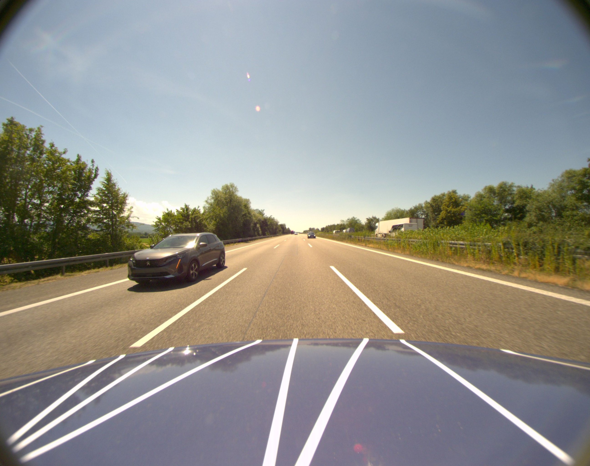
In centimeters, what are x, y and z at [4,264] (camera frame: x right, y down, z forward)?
(-1391, 138, 987)

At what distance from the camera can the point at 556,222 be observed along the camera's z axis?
80.7ft

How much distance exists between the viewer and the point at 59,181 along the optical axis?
11.0m

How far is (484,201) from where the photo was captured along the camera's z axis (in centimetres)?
3176

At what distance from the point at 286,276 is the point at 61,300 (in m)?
6.50

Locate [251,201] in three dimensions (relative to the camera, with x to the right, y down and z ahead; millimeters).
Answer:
(-13575, -10298, 63518)

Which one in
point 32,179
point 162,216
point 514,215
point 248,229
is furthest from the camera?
point 248,229

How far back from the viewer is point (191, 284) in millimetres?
6715

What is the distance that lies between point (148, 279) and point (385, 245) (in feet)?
58.6

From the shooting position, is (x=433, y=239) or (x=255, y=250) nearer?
(x=433, y=239)

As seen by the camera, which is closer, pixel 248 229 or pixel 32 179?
pixel 32 179

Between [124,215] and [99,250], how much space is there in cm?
379

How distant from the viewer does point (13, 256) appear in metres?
9.38

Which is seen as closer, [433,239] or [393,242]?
[433,239]

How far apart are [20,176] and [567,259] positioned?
21.2 meters

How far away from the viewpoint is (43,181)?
33.7 feet

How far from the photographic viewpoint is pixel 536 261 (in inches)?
269

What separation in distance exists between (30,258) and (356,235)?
90.5ft

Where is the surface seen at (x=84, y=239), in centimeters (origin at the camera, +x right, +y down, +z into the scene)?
(-1292, 24, 1262)

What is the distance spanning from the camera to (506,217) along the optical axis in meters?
30.5

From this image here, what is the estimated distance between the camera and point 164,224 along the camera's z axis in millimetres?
23657

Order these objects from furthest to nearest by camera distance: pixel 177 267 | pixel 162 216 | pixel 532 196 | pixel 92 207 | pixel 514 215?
pixel 514 215 > pixel 532 196 > pixel 162 216 > pixel 92 207 > pixel 177 267

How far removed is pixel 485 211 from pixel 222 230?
41.5 m
